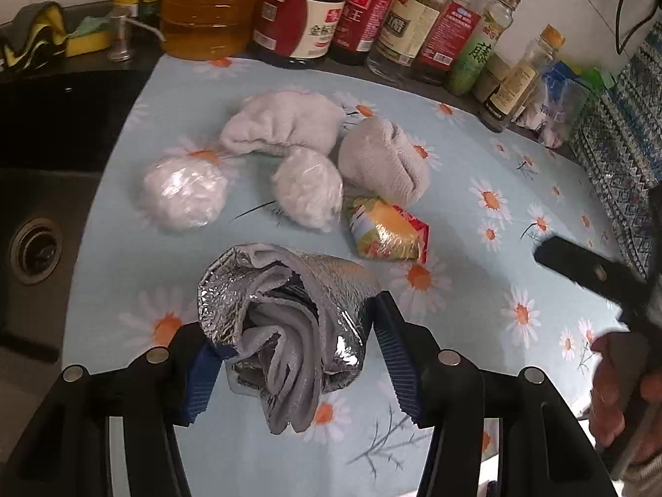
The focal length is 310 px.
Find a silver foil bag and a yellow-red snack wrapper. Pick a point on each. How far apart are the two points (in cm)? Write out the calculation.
Silver foil bag: pixel (285, 312), depth ≈ 8.5 cm
Yellow-red snack wrapper: pixel (386, 233), depth ≈ 21.5 cm
Gap across the image ≈ 6.7 cm
Depth gap = 21.5 - 8.5 = 13.0 cm
Total distance = sqrt(gap across the image^2 + depth gap^2) = sqrt(6.7^2 + 13.0^2) = 14.6 cm
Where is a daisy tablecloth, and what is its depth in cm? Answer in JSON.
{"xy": [477, 169], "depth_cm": 32.6}
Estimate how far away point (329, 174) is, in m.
0.21
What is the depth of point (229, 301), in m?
0.09
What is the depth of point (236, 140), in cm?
21.5
